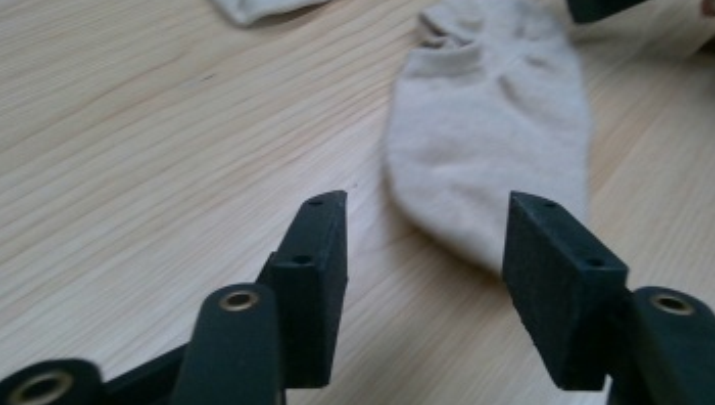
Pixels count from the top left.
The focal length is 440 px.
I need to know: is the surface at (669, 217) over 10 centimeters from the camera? yep
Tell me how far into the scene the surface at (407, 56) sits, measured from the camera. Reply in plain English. Roughly 20.8 centimeters.
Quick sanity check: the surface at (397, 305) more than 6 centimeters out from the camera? yep
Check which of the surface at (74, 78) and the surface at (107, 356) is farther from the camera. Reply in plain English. Farther: the surface at (74, 78)
